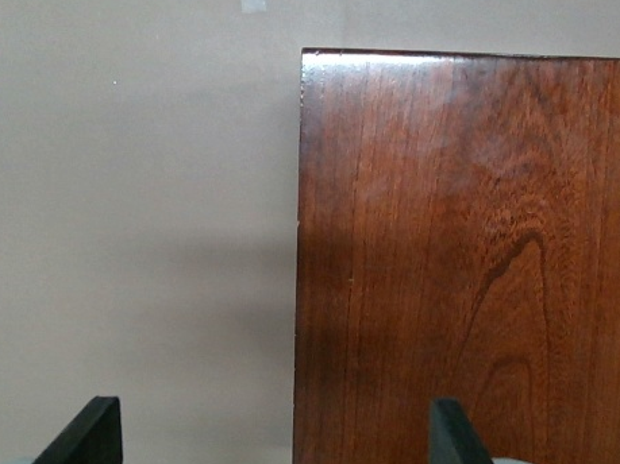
### Checking: how far is pixel 403,131 from my camera right now?
33.5 cm

### quick q: pixel 538,428 under 20 cm from the cam?
no

### Which is farther out, pixel 567,157 or pixel 154,112?
pixel 154,112

### What is the distance between pixel 123,95 and pixel 592,406, measured point to point?
50.2 cm

### Need depth of pixel 123,95 from the camera.
53.6 cm

### how far away is pixel 592,406 from the camera in this shot
37.3 cm

### What's the z-distance of pixel 33,368 from the camera?
60.1 cm

